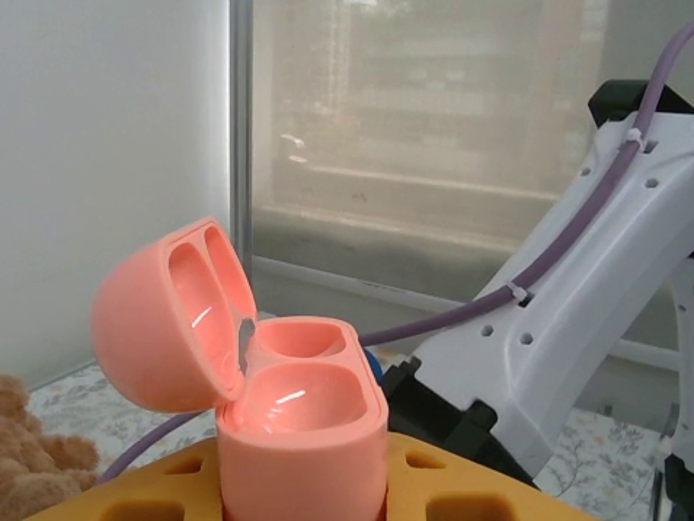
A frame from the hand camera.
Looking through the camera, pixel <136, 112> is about 85.6 centimetres away.
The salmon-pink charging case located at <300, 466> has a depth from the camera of 6.1 centimetres.
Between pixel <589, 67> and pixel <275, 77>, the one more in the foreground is pixel <589, 67>.
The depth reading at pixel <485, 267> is 94.0 centimetres.
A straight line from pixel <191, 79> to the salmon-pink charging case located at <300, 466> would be 97.0 centimetres long.
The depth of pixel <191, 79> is 93.7 centimetres.
